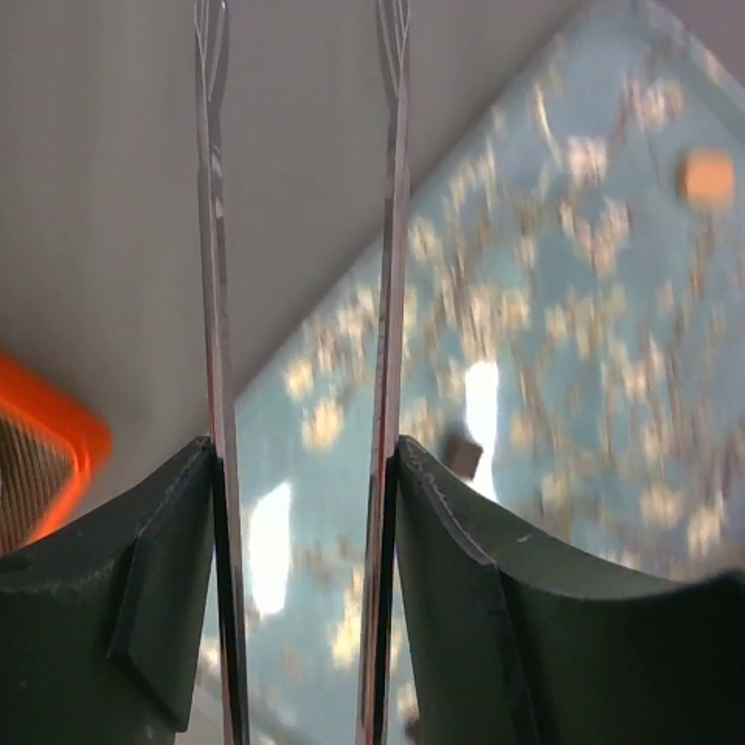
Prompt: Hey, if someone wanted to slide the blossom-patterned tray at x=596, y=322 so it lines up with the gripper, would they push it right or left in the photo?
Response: left

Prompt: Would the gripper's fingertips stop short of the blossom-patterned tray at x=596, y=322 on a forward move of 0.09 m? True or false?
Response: true

